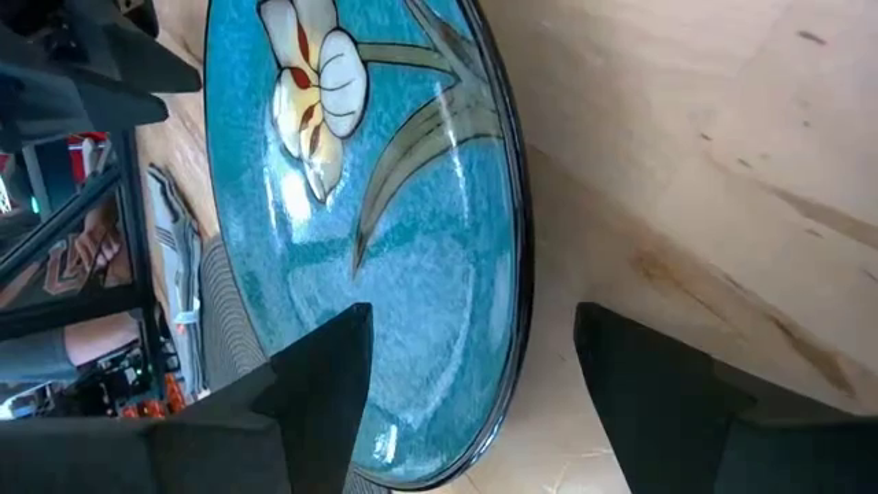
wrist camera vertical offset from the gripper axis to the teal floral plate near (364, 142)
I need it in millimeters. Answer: up: 36 mm
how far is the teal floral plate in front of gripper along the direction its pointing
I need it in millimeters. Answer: around 60 mm
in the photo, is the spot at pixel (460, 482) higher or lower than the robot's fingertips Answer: lower
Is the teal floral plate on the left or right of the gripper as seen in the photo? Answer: left
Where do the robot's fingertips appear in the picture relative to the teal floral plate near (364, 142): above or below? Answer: below
